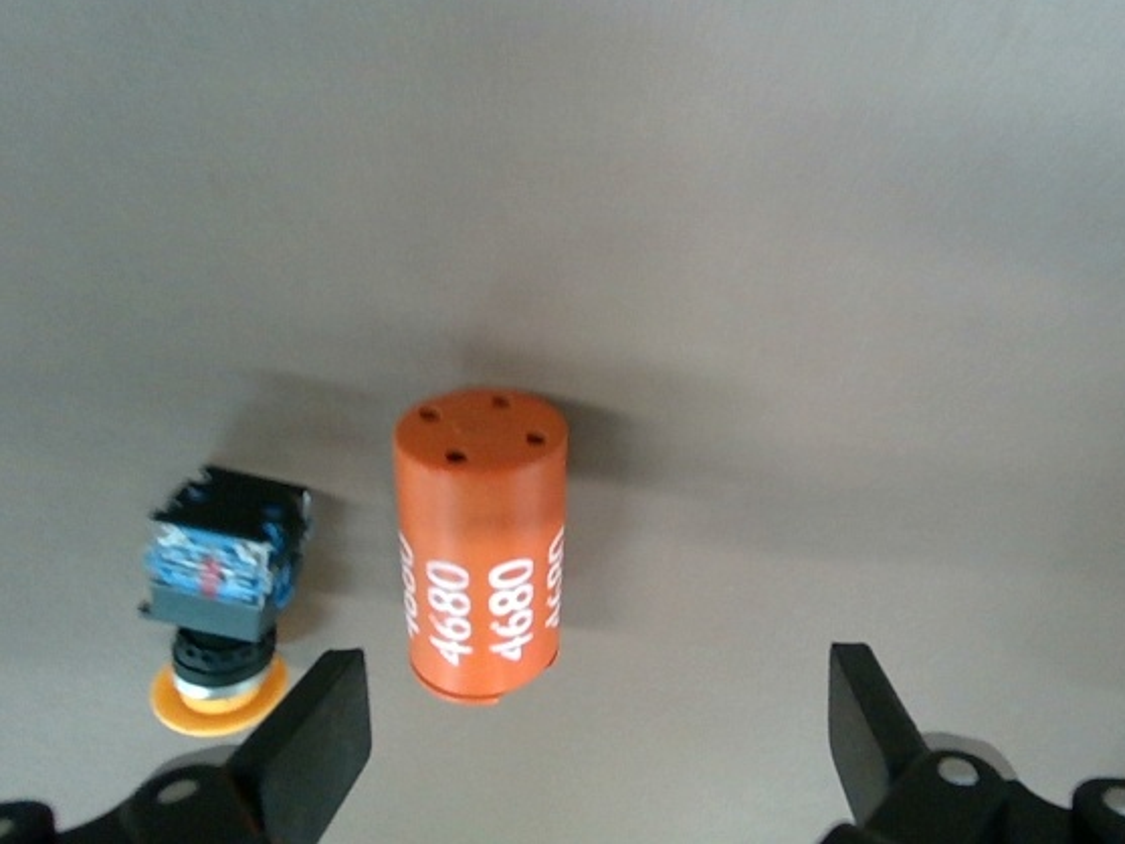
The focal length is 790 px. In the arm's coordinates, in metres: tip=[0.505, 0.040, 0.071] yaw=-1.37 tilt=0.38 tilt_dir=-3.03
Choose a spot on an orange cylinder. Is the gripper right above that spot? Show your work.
Orange cylinder: at (477, 451)
Spot straight below the gripper: (626, 455)
Error right in the picture ≈ -0.035 m
Error up in the picture ≈ 0.021 m
Picture right, in the arm's axes = (cos(yaw), sin(yaw)) = (cos(-1.37), sin(-1.37)) = (0.199, -0.980)
Picture up, in the arm's axes = (-sin(yaw), cos(yaw)) = (0.980, 0.199)
Move = error right · picture right + error up · picture up = -0.035 · (0.199, -0.980) + 0.021 · (0.980, 0.199) = (0.014, 0.038) m
Goal = tip + move = (0.505, 0.040) + (0.014, 0.038) = (0.519, 0.078) m
Length of the move = √(0.014² + 0.038²) = 0.040 m
Lined up (within 0.02 m)? 0.040 ≥ 0.02, so no
